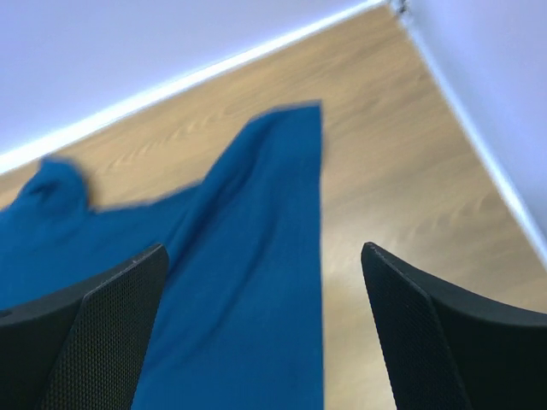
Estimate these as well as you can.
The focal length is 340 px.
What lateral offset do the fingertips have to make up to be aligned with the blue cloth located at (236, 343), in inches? left 1.5 in
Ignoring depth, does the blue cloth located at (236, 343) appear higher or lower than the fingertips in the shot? lower
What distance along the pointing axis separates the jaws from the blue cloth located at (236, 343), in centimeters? ~4.1 cm
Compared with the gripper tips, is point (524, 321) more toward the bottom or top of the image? bottom
